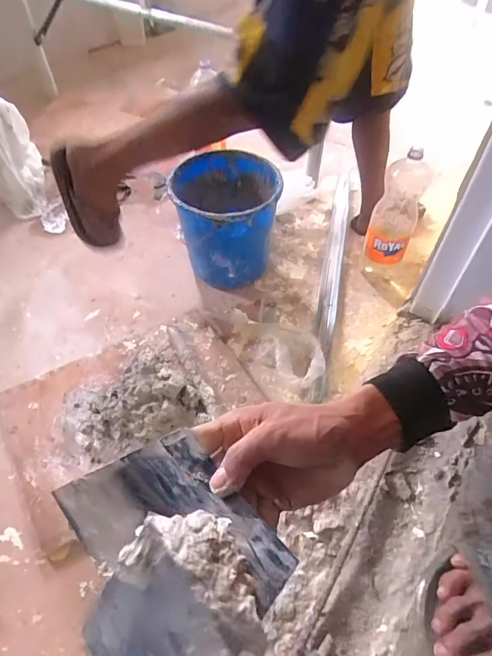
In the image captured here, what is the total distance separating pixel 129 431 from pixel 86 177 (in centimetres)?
49.7

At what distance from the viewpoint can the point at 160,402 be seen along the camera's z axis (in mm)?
830

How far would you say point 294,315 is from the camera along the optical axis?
1028 millimetres

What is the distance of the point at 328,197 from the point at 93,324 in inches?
30.10

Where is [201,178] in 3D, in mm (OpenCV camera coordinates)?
(-114, -380, 1069)

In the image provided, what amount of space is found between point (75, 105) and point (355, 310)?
1245mm

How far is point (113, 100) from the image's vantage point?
1598mm

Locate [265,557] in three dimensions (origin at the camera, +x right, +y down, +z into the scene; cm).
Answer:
(1.3, 15.0, 27.5)

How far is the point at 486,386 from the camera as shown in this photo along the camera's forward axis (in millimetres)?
346

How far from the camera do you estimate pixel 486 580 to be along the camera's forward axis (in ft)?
1.344

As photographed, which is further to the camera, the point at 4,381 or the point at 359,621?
the point at 4,381

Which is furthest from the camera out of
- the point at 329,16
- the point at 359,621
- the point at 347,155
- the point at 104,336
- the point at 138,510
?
the point at 347,155

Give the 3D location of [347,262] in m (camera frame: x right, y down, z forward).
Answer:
(0.273, -0.176, 1.132)

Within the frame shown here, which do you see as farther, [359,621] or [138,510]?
[359,621]

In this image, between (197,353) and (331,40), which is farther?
(197,353)

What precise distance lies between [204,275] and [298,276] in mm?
249

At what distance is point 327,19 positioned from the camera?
645mm

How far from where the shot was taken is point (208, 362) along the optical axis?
92.5 cm

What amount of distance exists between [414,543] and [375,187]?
95.5 centimetres

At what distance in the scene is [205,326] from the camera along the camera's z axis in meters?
1.003

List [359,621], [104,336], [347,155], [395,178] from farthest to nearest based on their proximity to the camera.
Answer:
[347,155], [104,336], [395,178], [359,621]

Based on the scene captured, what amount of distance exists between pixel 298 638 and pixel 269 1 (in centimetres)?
86.2

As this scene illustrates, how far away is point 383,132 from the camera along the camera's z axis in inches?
40.69
